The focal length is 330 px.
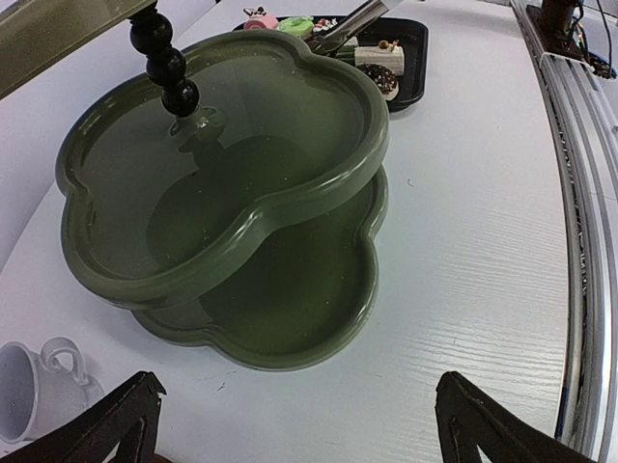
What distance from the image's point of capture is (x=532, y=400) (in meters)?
0.19

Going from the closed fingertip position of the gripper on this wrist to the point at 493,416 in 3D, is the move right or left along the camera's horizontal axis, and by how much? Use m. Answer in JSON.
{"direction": "right", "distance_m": 0.049}

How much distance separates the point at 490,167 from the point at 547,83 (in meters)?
0.23

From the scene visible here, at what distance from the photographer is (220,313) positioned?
271 mm

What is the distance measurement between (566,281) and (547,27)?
0.48m

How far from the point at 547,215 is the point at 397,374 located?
0.706 ft

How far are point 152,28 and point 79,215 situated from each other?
11.9 centimetres

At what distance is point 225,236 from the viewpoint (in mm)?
145

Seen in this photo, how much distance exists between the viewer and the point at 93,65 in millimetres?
476

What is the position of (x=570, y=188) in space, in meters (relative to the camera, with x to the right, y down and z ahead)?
(0.294, -0.041, 0.274)

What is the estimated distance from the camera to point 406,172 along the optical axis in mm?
320

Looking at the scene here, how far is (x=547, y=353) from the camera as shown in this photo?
0.20m

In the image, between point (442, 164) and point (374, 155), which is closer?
point (374, 155)

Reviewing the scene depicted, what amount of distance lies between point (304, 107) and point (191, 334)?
0.20 meters

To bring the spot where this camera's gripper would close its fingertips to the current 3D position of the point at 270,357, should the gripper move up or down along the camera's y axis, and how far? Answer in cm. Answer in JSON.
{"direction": "down", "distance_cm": 4.9}

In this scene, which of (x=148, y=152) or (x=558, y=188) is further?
(x=558, y=188)

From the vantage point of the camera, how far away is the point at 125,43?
0.53 m

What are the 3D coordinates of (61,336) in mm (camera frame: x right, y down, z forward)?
(-273, 126, 295)

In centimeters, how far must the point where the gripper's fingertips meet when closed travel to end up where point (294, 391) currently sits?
15.9

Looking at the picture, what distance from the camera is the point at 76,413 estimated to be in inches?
8.14

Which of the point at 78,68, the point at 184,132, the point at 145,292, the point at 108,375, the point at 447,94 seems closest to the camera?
the point at 145,292

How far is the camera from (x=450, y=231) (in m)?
0.28

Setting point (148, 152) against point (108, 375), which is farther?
point (108, 375)

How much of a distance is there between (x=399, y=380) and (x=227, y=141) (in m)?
0.21

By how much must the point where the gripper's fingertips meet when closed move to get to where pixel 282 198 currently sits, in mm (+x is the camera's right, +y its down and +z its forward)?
(-8, -66, 58)

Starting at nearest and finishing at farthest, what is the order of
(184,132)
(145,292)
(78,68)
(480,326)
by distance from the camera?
(145,292)
(184,132)
(480,326)
(78,68)

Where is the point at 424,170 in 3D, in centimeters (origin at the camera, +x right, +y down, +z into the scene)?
(12.7, -5.7, 31.7)
